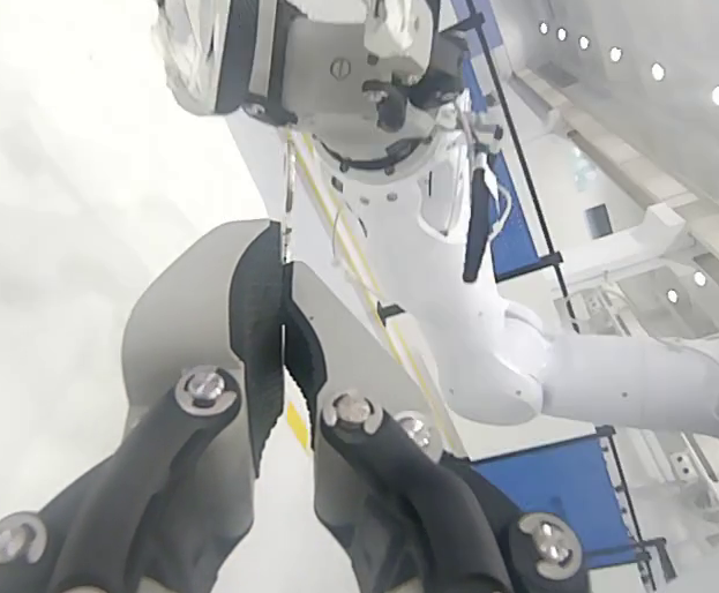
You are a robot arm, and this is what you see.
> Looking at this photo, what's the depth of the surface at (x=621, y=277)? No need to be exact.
Looks like 629 centimetres.
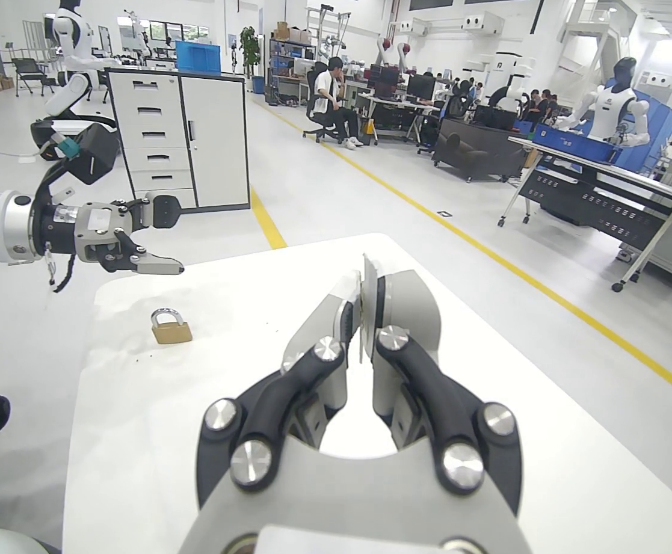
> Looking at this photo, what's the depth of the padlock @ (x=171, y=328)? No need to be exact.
Looks like 41 centimetres.
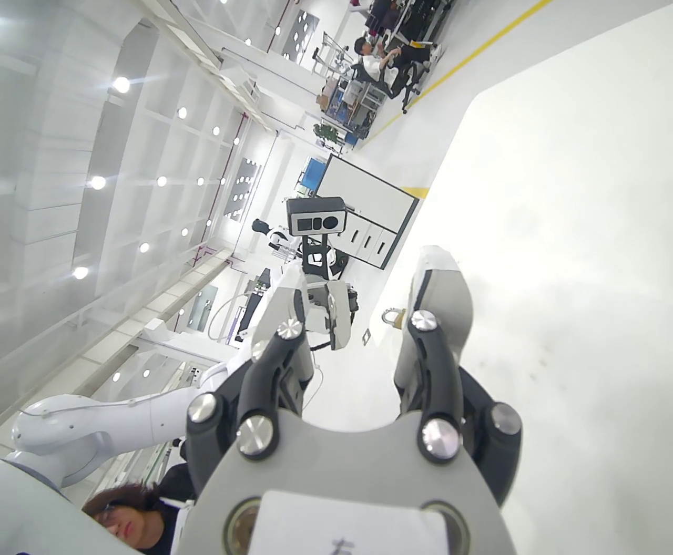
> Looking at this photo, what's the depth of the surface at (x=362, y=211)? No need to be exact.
Looks like 236 centimetres.
